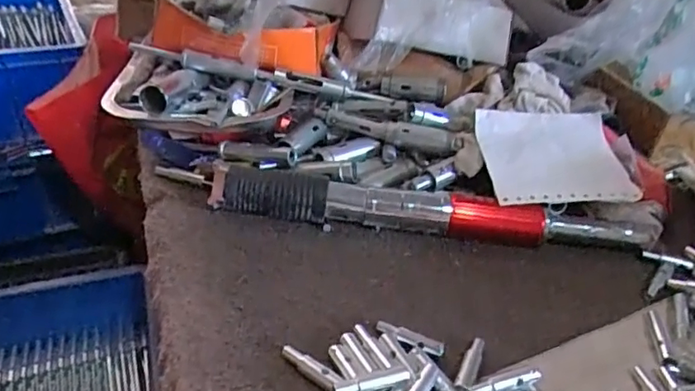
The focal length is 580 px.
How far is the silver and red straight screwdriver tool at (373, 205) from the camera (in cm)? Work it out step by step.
Edges: (154, 170), (652, 236)
Real size across the line of sight ≈ 45.5 cm
Size in the image = sqrt((652 - 154)^2 + (236 - 170)^2) = 502 px
Distance from the camera = focal length * real size / size in the image = 580 * 45.5 / 502 = 52.6 cm
